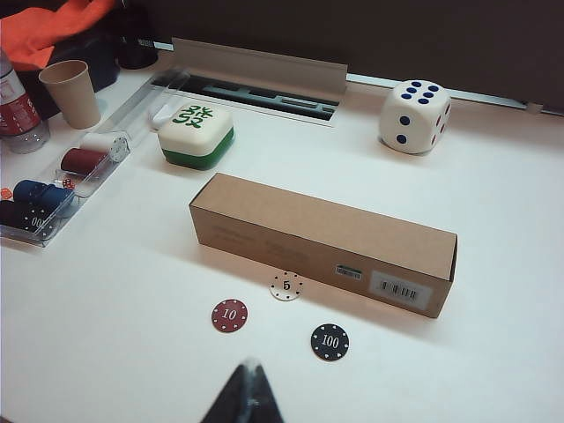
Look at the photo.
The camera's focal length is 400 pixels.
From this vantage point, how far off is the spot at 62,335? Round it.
0.43 meters
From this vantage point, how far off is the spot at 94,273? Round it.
0.48 meters
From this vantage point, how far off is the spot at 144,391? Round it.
0.38 meters
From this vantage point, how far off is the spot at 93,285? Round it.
0.47 meters
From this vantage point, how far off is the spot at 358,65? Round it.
0.74 meters
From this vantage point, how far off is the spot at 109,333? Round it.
0.43 meters
